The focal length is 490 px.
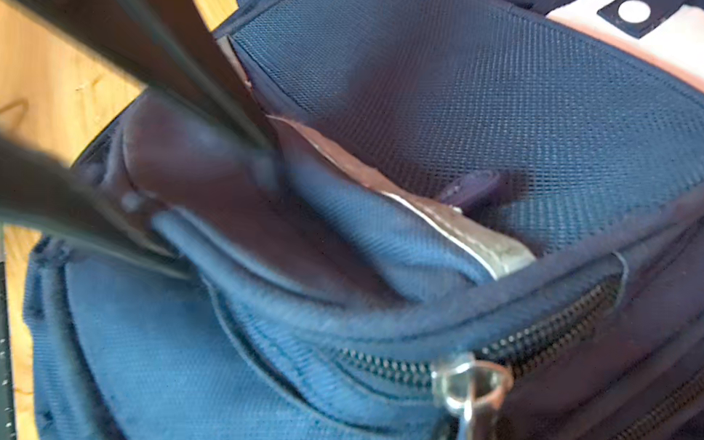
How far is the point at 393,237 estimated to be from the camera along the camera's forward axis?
0.11 metres

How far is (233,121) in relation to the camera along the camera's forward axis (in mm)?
137

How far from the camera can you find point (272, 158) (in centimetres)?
14.4

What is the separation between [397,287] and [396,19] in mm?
139

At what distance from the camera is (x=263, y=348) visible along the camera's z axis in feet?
0.37

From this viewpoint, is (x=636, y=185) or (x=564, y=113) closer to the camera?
(x=636, y=185)

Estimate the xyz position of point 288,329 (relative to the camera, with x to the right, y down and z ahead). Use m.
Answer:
(-0.010, 0.018, 0.096)

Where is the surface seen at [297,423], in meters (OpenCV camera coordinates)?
(-0.009, 0.038, 0.109)

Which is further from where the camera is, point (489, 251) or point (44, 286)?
point (44, 286)

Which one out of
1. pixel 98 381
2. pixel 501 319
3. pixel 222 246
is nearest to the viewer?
pixel 501 319

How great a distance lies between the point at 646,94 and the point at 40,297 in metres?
0.18

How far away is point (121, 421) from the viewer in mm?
125

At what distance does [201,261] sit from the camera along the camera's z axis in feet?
0.37

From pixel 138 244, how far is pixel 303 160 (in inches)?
1.63

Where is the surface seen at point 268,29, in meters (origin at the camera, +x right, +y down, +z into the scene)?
(-0.037, -0.084, 0.237)

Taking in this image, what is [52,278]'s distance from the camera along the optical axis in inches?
6.13

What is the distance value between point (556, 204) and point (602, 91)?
0.05 meters

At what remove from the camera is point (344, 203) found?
4.86 inches

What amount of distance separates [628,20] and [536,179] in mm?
110

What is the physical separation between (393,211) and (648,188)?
6.8 cm

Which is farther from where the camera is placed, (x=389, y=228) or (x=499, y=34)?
(x=499, y=34)

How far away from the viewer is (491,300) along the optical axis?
8.7 cm

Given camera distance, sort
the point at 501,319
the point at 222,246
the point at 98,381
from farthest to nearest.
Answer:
the point at 98,381, the point at 222,246, the point at 501,319
